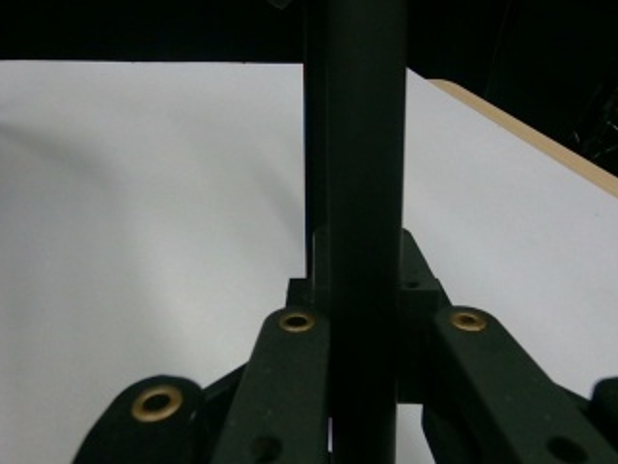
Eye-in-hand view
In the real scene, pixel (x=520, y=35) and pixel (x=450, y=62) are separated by 23.4 centimetres, point to point.
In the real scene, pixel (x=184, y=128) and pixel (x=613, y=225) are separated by 36.8 centimetres, point to point.
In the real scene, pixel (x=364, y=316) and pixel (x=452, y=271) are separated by 20.6 centimetres, point to point.
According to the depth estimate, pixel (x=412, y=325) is 7.8 centimetres from the camera.
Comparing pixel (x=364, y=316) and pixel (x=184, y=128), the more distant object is pixel (x=184, y=128).
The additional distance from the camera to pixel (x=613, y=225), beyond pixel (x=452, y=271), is 7.1 centimetres.
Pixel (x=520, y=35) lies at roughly 137.9 centimetres from the camera.
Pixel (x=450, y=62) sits 148.0 centimetres from the camera.
